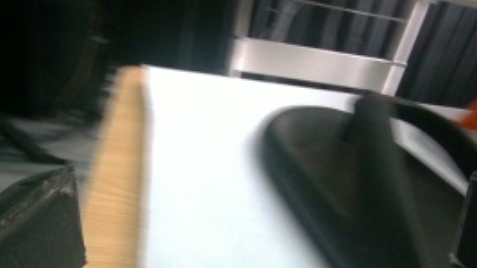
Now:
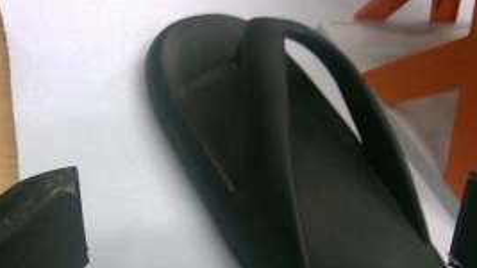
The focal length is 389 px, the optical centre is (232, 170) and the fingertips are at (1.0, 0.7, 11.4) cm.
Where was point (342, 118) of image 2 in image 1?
[451, 184]
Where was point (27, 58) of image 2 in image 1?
[164, 125]
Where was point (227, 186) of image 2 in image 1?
[338, 212]
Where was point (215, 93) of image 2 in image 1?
[324, 159]
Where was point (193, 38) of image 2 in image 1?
[304, 118]
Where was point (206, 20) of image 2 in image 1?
[315, 110]
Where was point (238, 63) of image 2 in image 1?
[346, 141]
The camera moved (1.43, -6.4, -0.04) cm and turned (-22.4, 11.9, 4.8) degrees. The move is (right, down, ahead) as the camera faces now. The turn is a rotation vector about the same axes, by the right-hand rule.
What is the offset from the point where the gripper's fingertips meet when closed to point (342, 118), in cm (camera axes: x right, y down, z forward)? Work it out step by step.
In image 1: (451, 184)
Lens distortion: small
With the camera's turn undone = (451, 184) rotated by (22.4, -11.9, -4.8) degrees = (359, 16)
Shift in y = 16 - 118 = -102 px
Pixels from centre = 16 - 170 = -154 px
Depth = (focal length * move down - pixels from centre * move ahead) / shift = (389 * (-6.4) - (-154) * (-0.04)) / (-102) = (-2489.6 - 6.16) / (-102) = -2495.76 / (-102) = 24.5 cm
Right of the camera = (x - centre x) * depth / focal length = (342 - 232) * 24.5 / 389 = 6.9 cm
Down from the camera = (y - centre y) * depth / focal length = (118 - 170) * 24.5 / 389 = -3.3 cm
From the fingertips = (right, down, depth) - fingertips = (6.9, -3.3, 24.5) - (1.0, 0.7, 11.4) = (5.9, -4.0, 13.1) cm
If I closed now, would that point be between the fingertips? no
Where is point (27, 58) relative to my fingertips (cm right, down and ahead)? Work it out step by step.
In image 1: (164, 125)
Lens distortion: small
With the camera's turn undone = (164, 125) rotated by (22.4, -11.9, -4.8) degrees = (48, -44)
Shift in y = -44 - 58 = -102 px
Pixels from centre = -44 - 170 = -214 px
Depth = (focal length * move down - pixels from centre * move ahead) / shift = (389 * (-6.4) - (-214) * (-0.04)) / (-102) = (-2489.6 - 8.56) / (-102) = -2498.16 / (-102) = 24.5 cm
Right of the camera = (x - centre x) * depth / focal length = (27 - 232) * 24.5 / 389 = -12.9 cm
Down from the camera = (y - centre y) * depth / focal length = (58 - 170) * 24.5 / 389 = -7.1 cm
From the fingertips = (right, down, depth) - fingertips = (-12.9, -7.1, 24.5) - (1.0, 0.7, 11.4) = (-13.9, -7.8, 13.1) cm
If I closed now, would that point be between the fingertips? no
